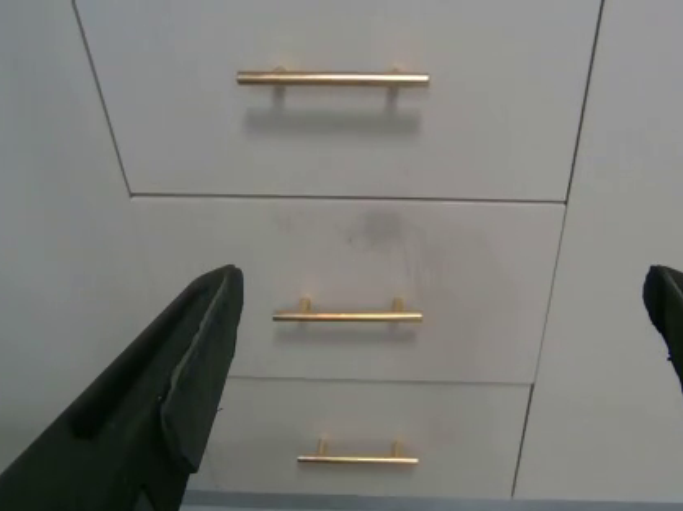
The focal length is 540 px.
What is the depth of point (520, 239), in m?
0.501
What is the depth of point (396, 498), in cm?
80.2
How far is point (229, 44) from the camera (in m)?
0.408
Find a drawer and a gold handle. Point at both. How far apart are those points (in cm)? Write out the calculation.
Drawer: pixel (469, 137), depth: about 44.5 cm
Gold handle: pixel (303, 315), depth: about 54.7 cm
Gap in the image plane: about 22.0 cm
Depth gap = 54.7 - 44.5 = 10.2 cm
Total distance = sqrt(gap in the image plane^2 + depth gap^2) = sqrt(22.0^2 + 10.2^2) = 24.2 cm
